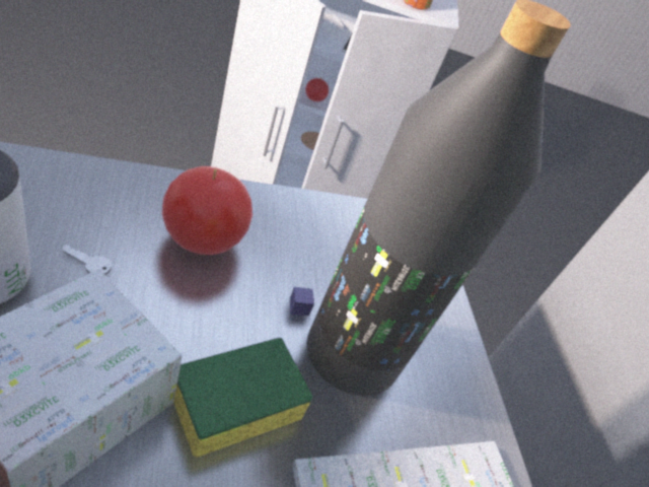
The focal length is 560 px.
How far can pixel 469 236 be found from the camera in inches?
13.50

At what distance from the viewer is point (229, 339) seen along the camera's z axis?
1.552ft

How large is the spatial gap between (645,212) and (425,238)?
18.48 inches

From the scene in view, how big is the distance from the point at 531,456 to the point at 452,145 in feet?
2.20

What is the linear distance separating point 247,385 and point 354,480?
10.3 centimetres

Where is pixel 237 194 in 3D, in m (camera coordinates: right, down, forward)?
(-0.077, -0.043, 0.497)

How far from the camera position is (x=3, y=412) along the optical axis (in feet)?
1.04

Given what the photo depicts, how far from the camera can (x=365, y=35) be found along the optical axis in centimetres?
134.4

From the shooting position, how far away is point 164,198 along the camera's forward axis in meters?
0.50

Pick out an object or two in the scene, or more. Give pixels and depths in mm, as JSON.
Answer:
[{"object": "key", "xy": [89, 261], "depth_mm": 484}, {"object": "box", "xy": [56, 381], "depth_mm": 338}, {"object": "sponge", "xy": [239, 395], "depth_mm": 402}, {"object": "bottle", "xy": [437, 205], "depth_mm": 330}]

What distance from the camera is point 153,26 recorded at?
241.8 cm

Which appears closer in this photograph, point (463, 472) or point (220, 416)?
point (220, 416)

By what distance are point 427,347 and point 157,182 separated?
12.50 inches

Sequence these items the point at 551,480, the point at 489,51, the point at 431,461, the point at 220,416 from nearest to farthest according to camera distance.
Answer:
the point at 489,51 < the point at 220,416 < the point at 431,461 < the point at 551,480

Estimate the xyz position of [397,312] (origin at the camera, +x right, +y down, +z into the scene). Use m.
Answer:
(0.050, 0.048, 0.394)

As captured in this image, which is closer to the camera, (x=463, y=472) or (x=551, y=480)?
(x=463, y=472)

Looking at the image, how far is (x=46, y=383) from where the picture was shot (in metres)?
0.34

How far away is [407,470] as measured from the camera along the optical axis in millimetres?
425
